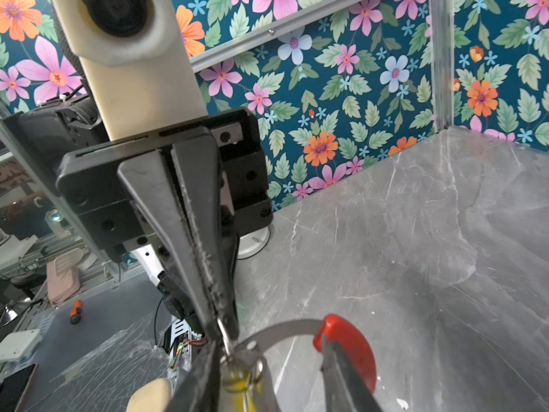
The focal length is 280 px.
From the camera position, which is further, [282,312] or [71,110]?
[282,312]

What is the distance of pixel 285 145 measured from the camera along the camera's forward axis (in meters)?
0.77

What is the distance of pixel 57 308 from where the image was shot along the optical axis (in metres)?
0.73

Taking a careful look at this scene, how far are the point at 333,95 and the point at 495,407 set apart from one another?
652 millimetres

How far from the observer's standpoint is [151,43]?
9.6 cm

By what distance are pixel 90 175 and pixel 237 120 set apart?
77 millimetres

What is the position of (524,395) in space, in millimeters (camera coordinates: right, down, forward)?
(271, 194, 313)

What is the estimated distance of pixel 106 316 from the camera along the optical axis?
637mm

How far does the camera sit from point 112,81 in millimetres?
116

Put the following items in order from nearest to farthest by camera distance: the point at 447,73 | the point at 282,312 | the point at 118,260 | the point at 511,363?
1. the point at 118,260
2. the point at 511,363
3. the point at 282,312
4. the point at 447,73

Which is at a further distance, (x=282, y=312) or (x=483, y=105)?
(x=483, y=105)

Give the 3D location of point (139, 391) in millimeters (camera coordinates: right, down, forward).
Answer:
(-200, 256, 415)

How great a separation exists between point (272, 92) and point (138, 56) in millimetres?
640

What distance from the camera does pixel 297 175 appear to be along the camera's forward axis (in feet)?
2.68

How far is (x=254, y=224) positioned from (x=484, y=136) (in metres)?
0.77

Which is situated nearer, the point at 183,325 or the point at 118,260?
the point at 118,260

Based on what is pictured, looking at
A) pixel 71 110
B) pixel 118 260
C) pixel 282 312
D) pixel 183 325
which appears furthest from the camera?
pixel 183 325

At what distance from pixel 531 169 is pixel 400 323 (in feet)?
1.41

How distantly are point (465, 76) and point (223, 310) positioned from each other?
88.8 centimetres

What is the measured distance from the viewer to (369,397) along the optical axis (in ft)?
0.22

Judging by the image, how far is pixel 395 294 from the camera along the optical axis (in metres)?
0.46

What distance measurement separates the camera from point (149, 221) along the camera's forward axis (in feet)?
0.36

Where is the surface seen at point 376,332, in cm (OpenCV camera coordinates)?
(15.0, 17.4, 41.9)
